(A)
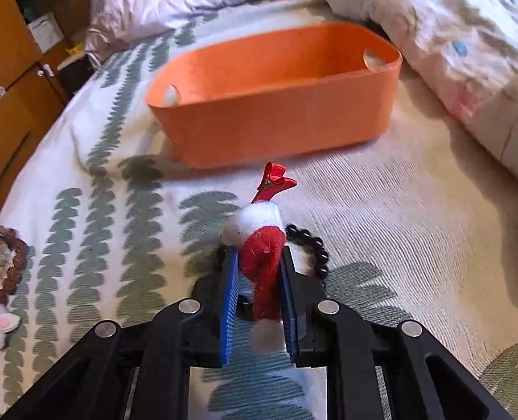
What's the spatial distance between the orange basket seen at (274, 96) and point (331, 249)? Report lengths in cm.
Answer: 9.8 cm
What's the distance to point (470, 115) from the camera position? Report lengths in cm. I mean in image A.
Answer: 16.4 cm
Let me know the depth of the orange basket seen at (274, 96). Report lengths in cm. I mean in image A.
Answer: 15.8 cm
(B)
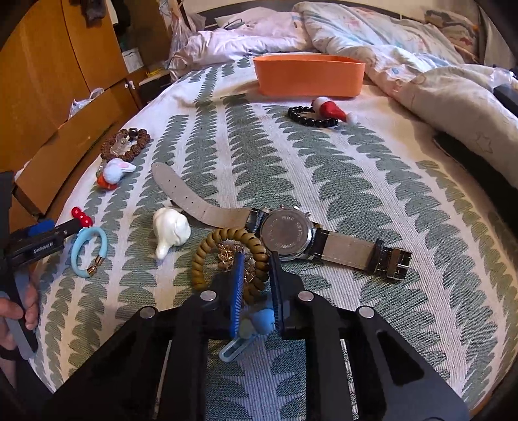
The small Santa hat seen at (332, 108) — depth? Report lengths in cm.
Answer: 20.7 cm
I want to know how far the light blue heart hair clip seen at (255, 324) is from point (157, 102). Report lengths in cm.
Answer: 62.0 cm
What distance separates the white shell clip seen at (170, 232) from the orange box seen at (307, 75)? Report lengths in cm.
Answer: 29.5 cm
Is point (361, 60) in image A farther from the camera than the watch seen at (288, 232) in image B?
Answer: yes
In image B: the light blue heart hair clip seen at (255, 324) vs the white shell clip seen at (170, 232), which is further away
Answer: the white shell clip
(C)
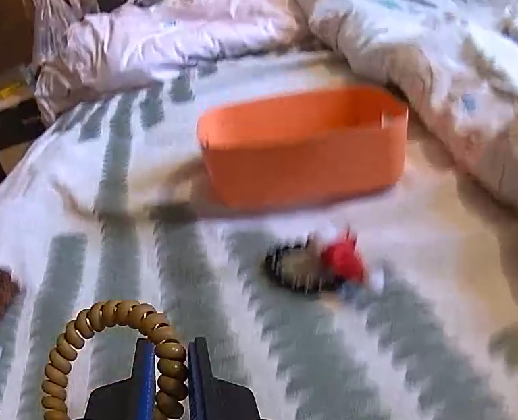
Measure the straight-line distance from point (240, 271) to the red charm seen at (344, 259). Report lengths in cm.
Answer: 8.1 cm
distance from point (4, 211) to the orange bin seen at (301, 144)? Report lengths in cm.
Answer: 42.8 cm
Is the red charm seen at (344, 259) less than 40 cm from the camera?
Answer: yes
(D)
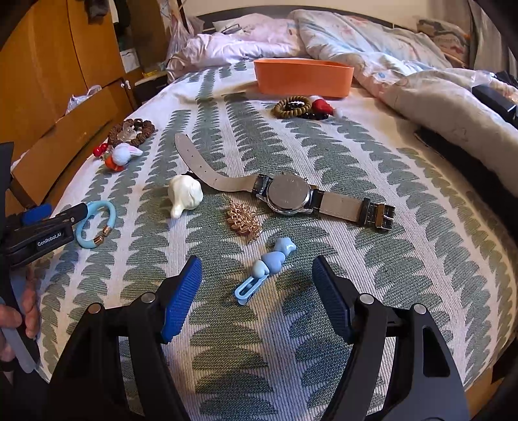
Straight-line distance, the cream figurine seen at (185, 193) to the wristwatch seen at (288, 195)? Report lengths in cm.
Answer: 8.6 cm
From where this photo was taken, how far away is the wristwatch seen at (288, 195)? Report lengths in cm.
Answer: 15.9 cm
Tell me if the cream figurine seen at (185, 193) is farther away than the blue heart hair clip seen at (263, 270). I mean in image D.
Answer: yes
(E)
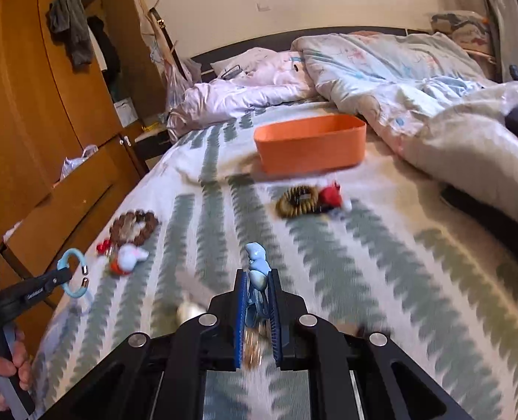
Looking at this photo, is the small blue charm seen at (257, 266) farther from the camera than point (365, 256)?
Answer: no
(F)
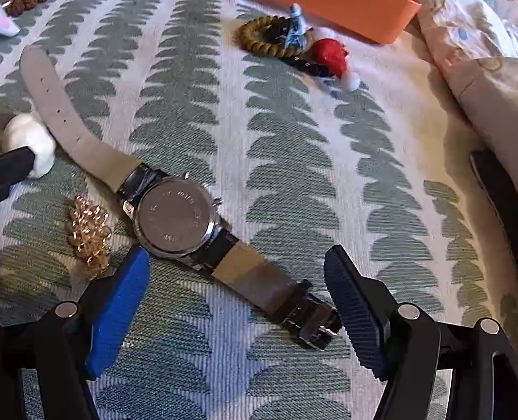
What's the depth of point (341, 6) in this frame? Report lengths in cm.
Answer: 25.5 cm
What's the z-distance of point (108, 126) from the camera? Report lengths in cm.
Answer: 15.1 cm
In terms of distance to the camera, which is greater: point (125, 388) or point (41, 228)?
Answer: point (41, 228)
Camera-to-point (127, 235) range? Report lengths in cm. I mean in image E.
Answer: 35.6 cm
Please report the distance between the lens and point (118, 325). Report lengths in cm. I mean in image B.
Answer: 11.8 cm
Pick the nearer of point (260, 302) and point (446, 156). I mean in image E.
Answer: point (260, 302)
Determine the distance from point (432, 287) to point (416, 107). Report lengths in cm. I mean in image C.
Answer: 28.0 cm
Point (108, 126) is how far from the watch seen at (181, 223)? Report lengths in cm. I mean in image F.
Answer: 7.4 cm
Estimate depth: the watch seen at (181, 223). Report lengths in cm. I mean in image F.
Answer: 13.1 cm
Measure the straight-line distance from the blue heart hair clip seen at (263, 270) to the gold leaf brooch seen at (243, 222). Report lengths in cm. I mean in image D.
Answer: 4.8 cm
